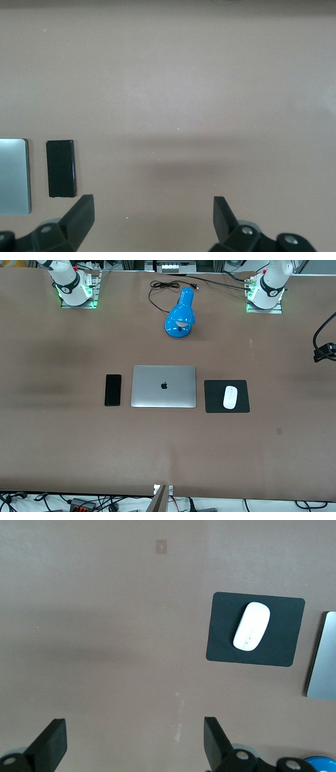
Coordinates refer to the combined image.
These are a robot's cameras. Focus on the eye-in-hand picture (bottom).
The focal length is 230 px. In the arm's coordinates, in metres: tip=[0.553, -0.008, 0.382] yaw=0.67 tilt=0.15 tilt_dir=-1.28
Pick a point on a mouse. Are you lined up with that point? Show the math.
Mouse: pixel (251, 625)
Going straight down, the gripper lands at: (155, 623)
Gap right in the picture ≈ 0.213 m
Gap up in the picture ≈ -0.004 m
Picture right, in the arm's axes = (cos(yaw), sin(yaw)) = (cos(0.67), sin(0.67)) = (0.784, 0.621)
Picture up, in the arm's axes = (-sin(yaw), cos(yaw)) = (-0.621, 0.784)
Move = gap right × picture right + gap up × picture up = 0.213 × (0.784, 0.621) + (-0.004) × (-0.621, 0.784) = (0.169, 0.129) m
New position = tip + move = (0.553, -0.008) + (0.169, 0.129) = (0.722, 0.121) m
Length of the move = √(0.169² + 0.129²) = 0.213 m
Lined up (within 0.02 m)? 0.213 ≥ 0.02, so no
